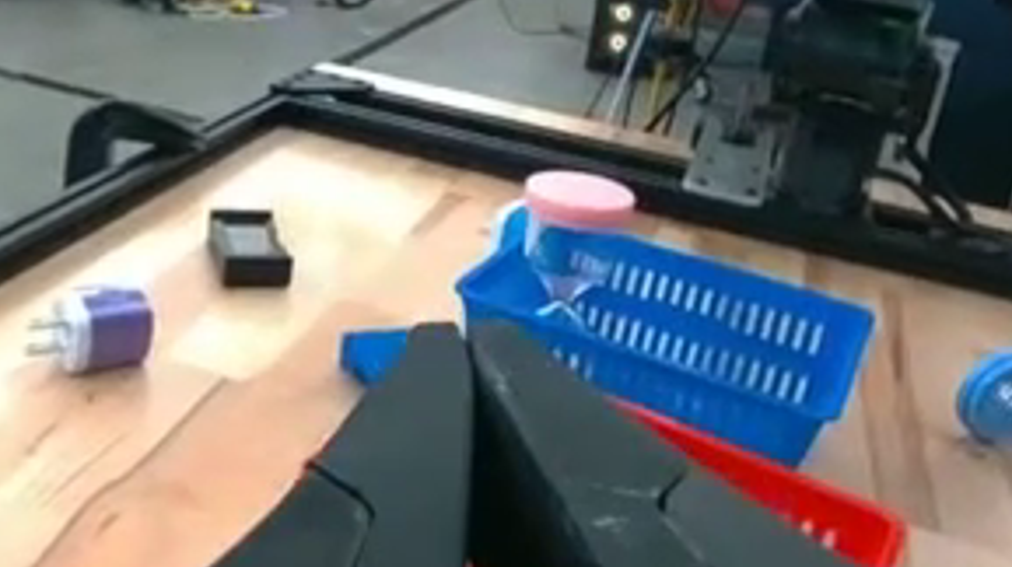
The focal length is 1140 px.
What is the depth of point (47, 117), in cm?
324.9
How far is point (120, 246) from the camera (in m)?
0.59
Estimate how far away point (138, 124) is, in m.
0.69
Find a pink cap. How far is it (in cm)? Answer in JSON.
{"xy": [572, 197], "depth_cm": 45.1}
